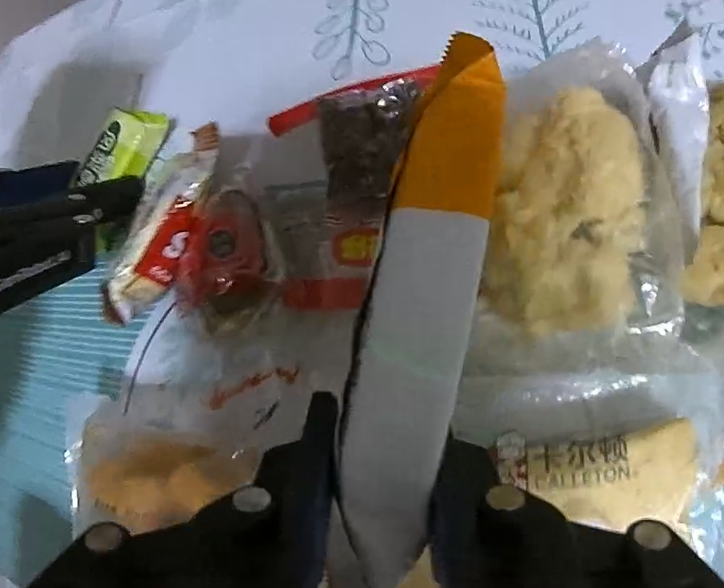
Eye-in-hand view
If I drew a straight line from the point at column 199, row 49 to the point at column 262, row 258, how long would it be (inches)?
5.6 in
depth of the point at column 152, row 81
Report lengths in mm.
228 mm
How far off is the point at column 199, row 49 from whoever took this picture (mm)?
222 mm
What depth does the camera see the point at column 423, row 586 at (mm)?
119 mm
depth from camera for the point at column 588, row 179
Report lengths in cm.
10.8 cm
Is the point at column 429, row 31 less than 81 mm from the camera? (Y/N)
N
